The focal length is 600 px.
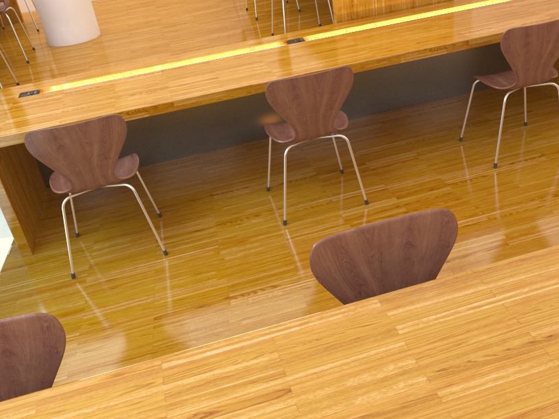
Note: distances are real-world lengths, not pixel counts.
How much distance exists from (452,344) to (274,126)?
72.1 inches

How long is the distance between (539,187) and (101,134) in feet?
6.49

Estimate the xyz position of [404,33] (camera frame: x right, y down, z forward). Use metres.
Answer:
(0.66, -0.93, 3.14)

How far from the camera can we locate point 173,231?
2.92m

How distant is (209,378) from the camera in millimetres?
1229

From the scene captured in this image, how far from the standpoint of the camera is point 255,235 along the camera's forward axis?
9.14ft

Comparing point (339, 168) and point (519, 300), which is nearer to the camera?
point (519, 300)

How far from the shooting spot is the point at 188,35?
466 centimetres

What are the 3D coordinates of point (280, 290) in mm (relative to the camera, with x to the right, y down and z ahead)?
(6, 323, 2412)

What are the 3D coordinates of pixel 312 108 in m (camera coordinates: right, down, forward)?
(0.14, -0.44, 2.59)

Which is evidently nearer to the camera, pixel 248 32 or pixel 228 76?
pixel 228 76

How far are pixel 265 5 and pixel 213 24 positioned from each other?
0.62 metres

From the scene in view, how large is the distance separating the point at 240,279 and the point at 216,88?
0.90 m

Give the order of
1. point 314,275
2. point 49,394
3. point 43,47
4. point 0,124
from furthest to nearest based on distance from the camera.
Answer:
point 43,47
point 0,124
point 314,275
point 49,394

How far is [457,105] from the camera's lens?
148 inches

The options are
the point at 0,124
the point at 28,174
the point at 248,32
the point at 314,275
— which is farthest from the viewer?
the point at 248,32

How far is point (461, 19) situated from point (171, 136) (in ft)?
5.78

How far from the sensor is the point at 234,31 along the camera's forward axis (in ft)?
15.0

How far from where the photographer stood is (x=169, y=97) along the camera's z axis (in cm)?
275

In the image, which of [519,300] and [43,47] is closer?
[519,300]

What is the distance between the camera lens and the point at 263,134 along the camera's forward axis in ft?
12.1

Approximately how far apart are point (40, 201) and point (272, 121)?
4.56 ft

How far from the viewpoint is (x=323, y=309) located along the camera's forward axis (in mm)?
2274
